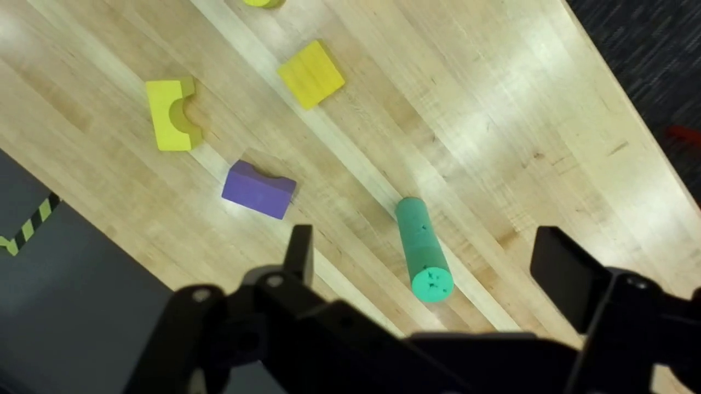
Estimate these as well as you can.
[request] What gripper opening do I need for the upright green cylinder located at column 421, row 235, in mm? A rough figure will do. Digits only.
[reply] 37
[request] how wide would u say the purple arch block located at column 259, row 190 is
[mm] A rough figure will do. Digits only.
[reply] 45
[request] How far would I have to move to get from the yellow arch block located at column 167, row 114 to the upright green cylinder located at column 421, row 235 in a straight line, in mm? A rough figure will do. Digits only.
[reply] 298
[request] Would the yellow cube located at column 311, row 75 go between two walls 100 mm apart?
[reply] yes
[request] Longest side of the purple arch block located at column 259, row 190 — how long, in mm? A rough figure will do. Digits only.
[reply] 77
